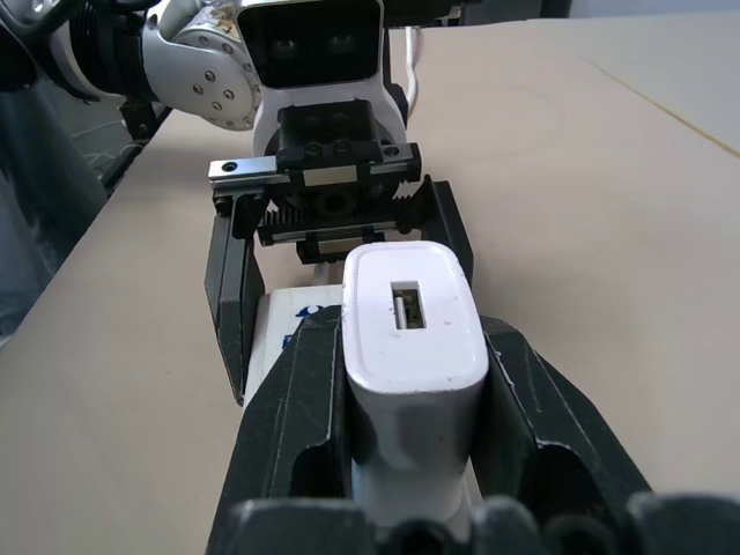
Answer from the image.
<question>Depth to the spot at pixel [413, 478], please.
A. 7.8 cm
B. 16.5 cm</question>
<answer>A</answer>
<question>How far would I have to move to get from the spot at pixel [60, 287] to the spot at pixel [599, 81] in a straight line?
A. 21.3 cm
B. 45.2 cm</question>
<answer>B</answer>
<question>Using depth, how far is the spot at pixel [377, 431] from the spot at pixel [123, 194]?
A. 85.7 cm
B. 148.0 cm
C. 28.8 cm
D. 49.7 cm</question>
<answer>C</answer>
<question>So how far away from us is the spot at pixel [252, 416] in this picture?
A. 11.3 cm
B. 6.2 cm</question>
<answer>B</answer>
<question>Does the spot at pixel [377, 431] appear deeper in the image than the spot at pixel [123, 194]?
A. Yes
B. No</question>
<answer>B</answer>
